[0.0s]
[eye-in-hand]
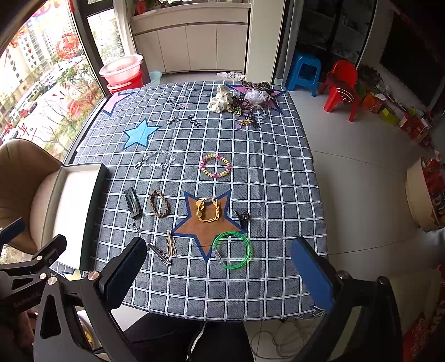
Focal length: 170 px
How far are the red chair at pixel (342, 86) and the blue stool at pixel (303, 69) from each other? The distance is about 17.3 inches.
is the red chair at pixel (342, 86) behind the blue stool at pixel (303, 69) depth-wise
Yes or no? no
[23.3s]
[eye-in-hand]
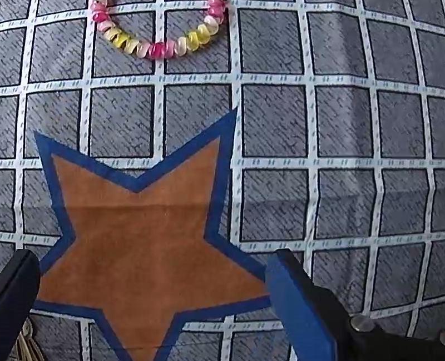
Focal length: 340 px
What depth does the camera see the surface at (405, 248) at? About 6.9 inches.
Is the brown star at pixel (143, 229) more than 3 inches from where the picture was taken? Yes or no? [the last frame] yes
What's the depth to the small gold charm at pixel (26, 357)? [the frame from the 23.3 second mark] About 6.5 inches from the camera.
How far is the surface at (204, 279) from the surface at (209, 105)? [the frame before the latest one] Just about 19.0 inches.
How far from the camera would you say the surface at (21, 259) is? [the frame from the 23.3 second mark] The depth is 3.7 inches.
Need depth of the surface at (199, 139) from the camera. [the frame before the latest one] That's 17.7 inches.
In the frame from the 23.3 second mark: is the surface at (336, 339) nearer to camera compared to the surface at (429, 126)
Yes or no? yes
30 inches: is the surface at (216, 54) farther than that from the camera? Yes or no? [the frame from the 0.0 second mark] yes
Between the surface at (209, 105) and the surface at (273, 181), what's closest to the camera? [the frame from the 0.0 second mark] The surface at (273, 181) is nearer.
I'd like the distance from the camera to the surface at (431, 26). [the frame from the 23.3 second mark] 7.1 inches from the camera.
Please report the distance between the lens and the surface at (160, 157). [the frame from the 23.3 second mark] Depth: 6.7 inches.
